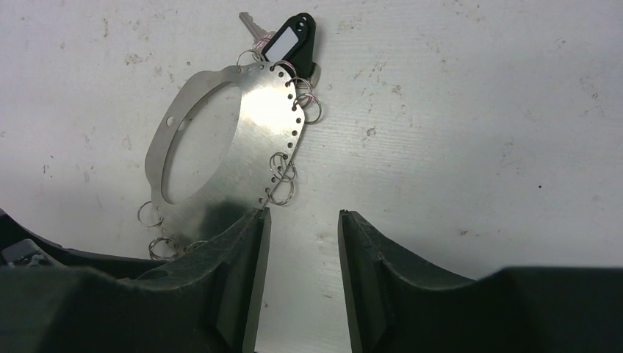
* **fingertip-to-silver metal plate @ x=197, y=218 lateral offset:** 8.9 centimeters to the left.
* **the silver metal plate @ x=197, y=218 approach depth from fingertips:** 6.1 centimeters.
